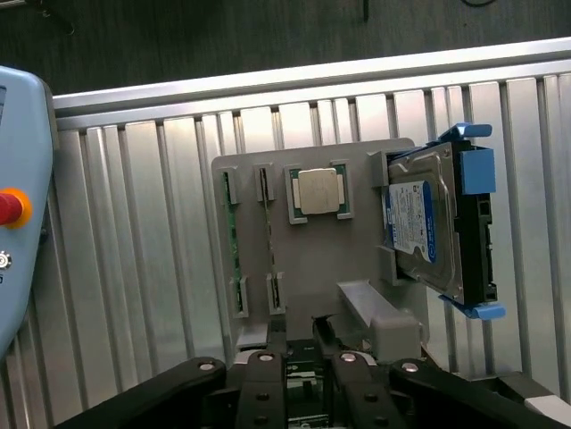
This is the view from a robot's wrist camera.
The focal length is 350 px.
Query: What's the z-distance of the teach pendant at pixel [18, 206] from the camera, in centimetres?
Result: 31.2 centimetres
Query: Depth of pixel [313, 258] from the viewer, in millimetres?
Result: 361 millimetres
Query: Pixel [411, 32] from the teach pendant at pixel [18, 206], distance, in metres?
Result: 1.285 metres
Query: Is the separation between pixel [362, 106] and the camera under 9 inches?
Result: no
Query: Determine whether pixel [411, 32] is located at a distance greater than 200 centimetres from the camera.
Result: no
